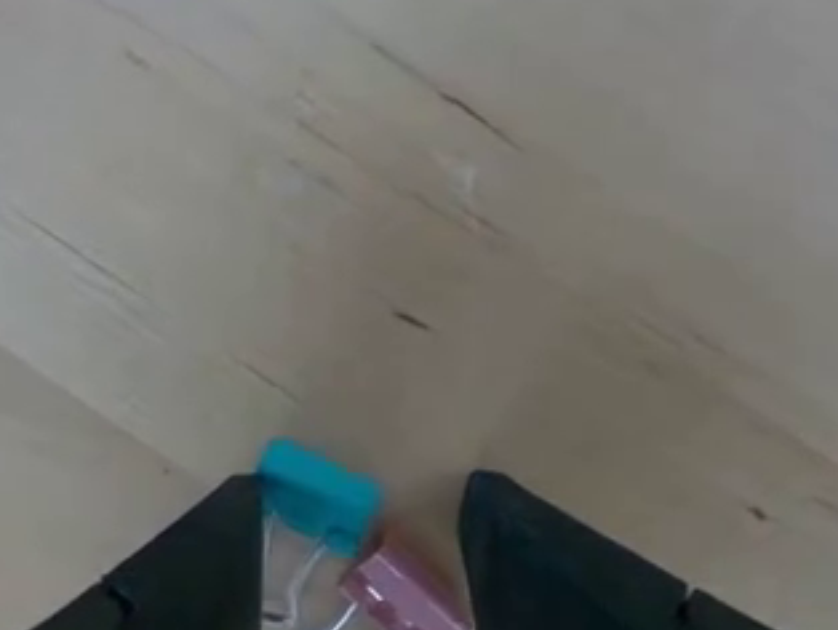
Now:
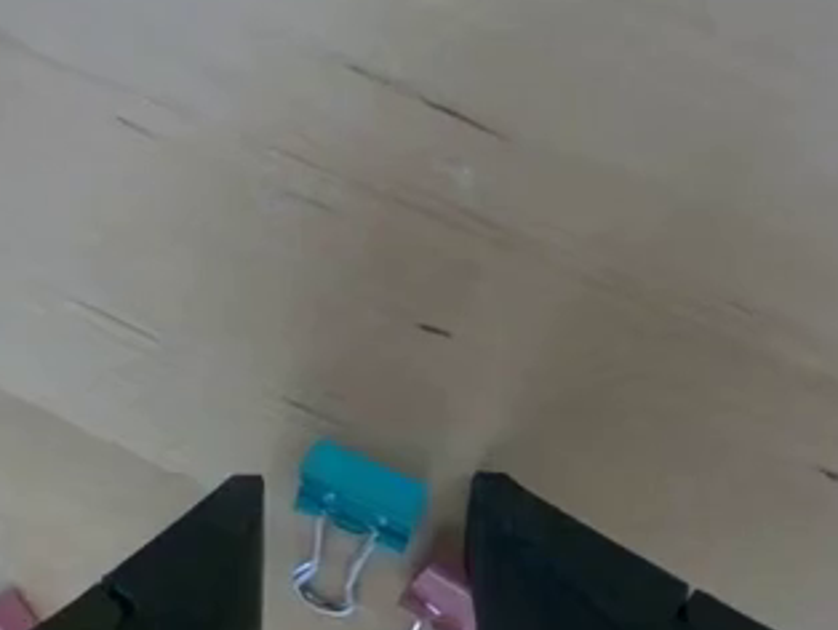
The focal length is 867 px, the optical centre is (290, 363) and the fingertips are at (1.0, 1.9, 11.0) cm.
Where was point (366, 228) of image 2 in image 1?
[367, 212]
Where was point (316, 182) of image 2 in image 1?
[323, 158]
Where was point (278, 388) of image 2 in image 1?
[250, 359]
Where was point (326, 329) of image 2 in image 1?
[309, 307]
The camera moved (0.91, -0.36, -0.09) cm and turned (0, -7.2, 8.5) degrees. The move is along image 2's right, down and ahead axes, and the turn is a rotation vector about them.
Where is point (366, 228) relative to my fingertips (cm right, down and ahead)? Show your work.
Match in image 1: (367, 212)
Lens distortion: small
Corrected for the turn = (367, 212) rotated by (0, 7.2, -8.5) degrees = (454, 191)
Parallax in x = 454 - 366 = 88 px
Pixels from centre = 454 - 290 = 164 px
Depth = (focal length × move right - pixels from centre × move ahead) / parallax = (867 × 0.91 - 164 × (-0.09)) / 88 = (788.97 - (-14.76)) / 88 = 803.73 / 88 = 9.1 cm
Right of the camera = (x - centre x) × depth / focal length = (366 - 290) × 9.1 / 867 = 0.8 cm
Down from the camera = (y - centre y) × depth / focal length = (228 - 363) × 9.1 / 867 = -1.4 cm
From the fingertips = (right, down, depth) - fingertips = (0.8, -1.4, 9.1) - (1.0, 1.9, 11.0) = (-0.2, -3.3, -1.9) cm
Between the fingers? no
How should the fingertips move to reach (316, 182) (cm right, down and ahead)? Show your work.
Match in image 1: (323, 158)
Lens distortion: small
Corrected for the turn = (323, 158) rotated by (0, 7.2, -8.5) degrees = (402, 145)
Parallax in x = 402 - 316 = 86 px
Pixels from centre = 402 - 290 = 112 px
Depth = (focal length × move right - pixels from centre × move ahead) / parallax = (867 × 0.91 - 112 × (-0.09)) / 86 = (788.97 - (-10.08)) / 86 = 799.05 / 86 = 9.3 cm
Right of the camera = (x - centre x) × depth / focal length = (316 - 290) × 9.3 / 867 = 0.3 cm
Down from the camera = (y - centre y) × depth / focal length = (182 - 363) × 9.3 / 867 = -1.9 cm
From the fingertips = (right, down, depth) - fingertips = (0.3, -1.9, 9.3) - (1.0, 1.9, 11.0) = (-0.7, -3.8, -1.7) cm
Between the fingers? no
